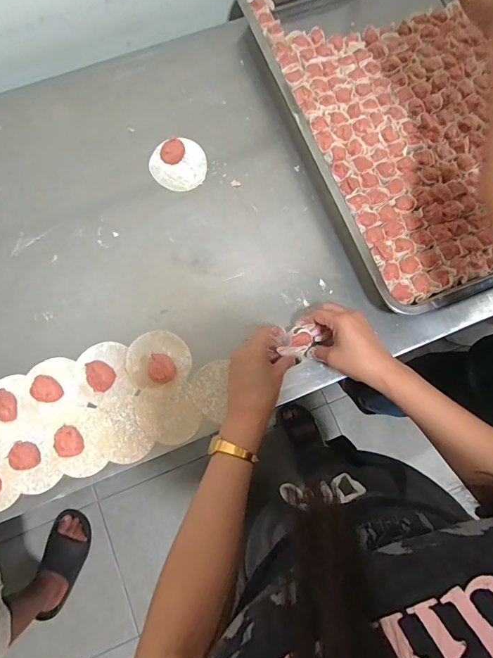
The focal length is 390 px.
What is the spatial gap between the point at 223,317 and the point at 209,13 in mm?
531

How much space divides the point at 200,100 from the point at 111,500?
1.117m

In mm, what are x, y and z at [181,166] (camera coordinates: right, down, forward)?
(-97, -242, 588)

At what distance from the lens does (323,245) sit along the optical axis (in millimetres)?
575

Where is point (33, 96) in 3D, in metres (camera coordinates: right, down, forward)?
(-0.342, -0.373, 0.636)

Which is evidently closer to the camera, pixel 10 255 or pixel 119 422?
pixel 119 422

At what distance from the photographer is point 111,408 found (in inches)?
20.11

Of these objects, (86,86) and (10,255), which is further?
(86,86)

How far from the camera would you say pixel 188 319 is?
537 millimetres

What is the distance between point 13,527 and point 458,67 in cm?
152.5

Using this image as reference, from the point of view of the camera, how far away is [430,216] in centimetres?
54.8

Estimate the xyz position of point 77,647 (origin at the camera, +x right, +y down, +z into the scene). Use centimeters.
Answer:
(-47.2, 89.1, 109.9)

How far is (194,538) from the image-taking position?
33.7cm

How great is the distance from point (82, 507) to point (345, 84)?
1.275m

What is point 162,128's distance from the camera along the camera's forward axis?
602mm

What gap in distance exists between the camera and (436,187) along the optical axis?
21.96 inches

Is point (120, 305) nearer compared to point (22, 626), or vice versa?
point (120, 305)

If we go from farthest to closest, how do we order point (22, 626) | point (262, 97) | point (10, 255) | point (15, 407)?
point (22, 626) > point (262, 97) > point (10, 255) > point (15, 407)

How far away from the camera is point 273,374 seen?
46.6cm

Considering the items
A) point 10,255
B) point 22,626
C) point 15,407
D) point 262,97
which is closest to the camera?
point 15,407

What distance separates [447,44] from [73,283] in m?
0.677

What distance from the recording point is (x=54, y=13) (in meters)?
0.599

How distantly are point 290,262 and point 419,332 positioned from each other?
0.203m
